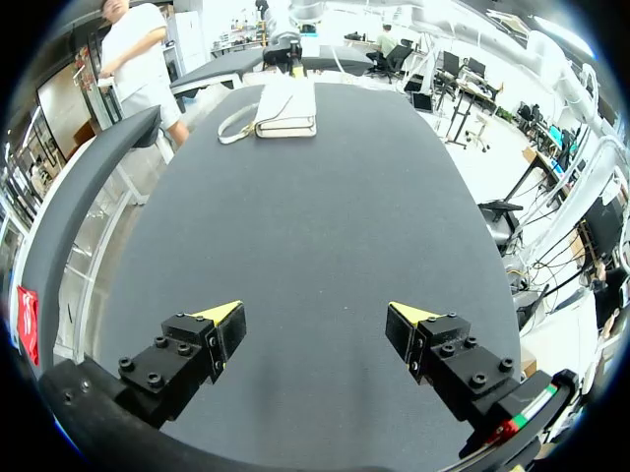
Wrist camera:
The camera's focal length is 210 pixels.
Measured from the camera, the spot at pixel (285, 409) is 17.3 centimeters away.
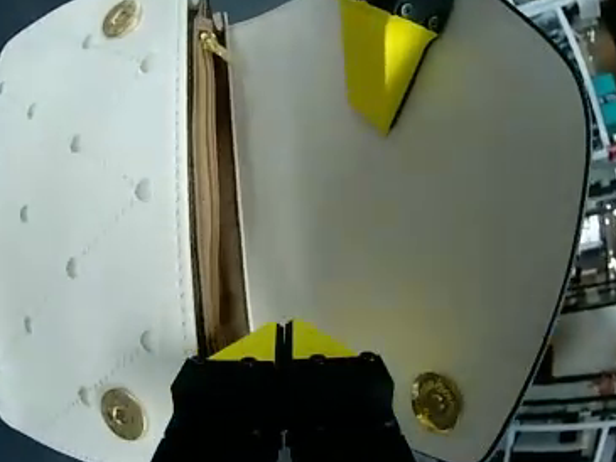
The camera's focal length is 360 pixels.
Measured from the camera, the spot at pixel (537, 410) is 191.0 centimeters away.
